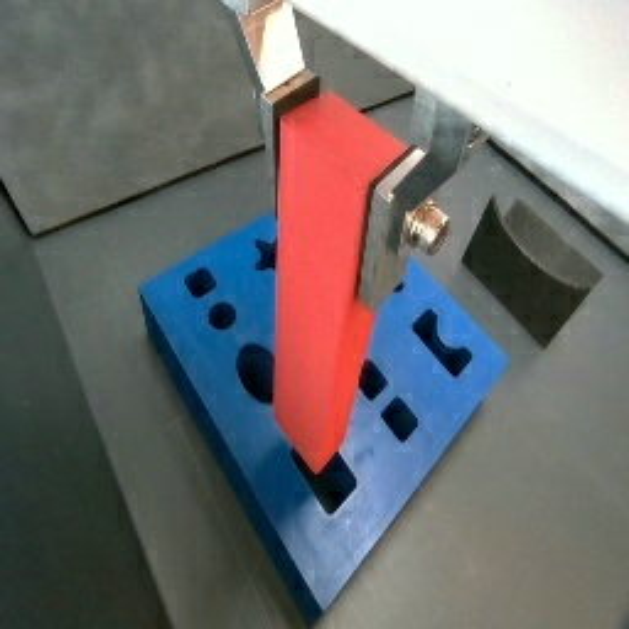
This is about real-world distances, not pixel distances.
Calculate the distance from the spot at pixel (239, 23) to the spot at pixel (345, 72). Roughly is fine. Straight line: 517mm.
Calculate the distance from the spot at pixel (42, 143) to the spot at pixel (195, 600). Roughly is fine. Straight line: 353mm.
Calculate the distance from the board seen at (330, 482) to the spot at pixel (571, 256). Roughly is fine. Straight line: 374mm.
Calculate the distance from the spot at pixel (180, 65) to the spot at pixel (187, 595). Roughly is fine. Straight line: 414mm.
Camera-to-board seen at (330, 482) range? Roughly is fine. 300mm from the camera.
Find the depth of the spot at pixel (187, 595). Roughly is fine. Depth: 257mm.
In this picture, how far from the camera is the spot at pixel (239, 23)? Roughly is fine. Approximately 117mm.
distance camera the spot at pixel (42, 143)
Roughly is fine. It's about 379mm away.
